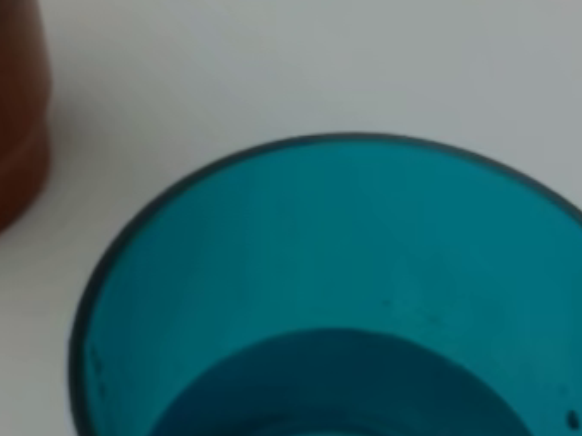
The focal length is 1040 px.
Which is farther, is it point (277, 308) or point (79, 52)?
point (79, 52)

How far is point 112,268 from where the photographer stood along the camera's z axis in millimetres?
124

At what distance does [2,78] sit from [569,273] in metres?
0.13

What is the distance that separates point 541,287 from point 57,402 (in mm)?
118

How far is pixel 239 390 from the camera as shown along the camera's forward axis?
6.71 inches

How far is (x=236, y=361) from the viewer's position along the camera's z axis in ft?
0.54

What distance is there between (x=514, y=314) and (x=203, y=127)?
0.14 meters

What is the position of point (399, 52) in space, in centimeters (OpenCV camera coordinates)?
(3.0, -4.6, 29.7)

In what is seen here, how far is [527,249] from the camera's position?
0.14m

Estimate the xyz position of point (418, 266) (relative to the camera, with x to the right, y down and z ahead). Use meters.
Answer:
(0.019, 0.007, 0.156)

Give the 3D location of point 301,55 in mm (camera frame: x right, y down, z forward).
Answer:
(3, -45, 294)

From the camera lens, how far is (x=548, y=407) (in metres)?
0.15

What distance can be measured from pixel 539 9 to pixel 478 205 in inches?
7.27

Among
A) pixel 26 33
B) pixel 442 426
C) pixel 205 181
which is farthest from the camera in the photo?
pixel 26 33

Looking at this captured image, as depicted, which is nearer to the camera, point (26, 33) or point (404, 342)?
point (404, 342)

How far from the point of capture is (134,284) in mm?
131

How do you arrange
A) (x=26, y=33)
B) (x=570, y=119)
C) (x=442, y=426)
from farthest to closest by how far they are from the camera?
(x=570, y=119) > (x=26, y=33) > (x=442, y=426)

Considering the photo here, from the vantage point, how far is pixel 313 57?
29.4 centimetres

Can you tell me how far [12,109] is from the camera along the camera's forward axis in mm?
229

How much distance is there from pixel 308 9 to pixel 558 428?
0.18 meters

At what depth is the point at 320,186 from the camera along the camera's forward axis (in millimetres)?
145

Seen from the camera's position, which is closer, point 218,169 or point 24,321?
point 218,169
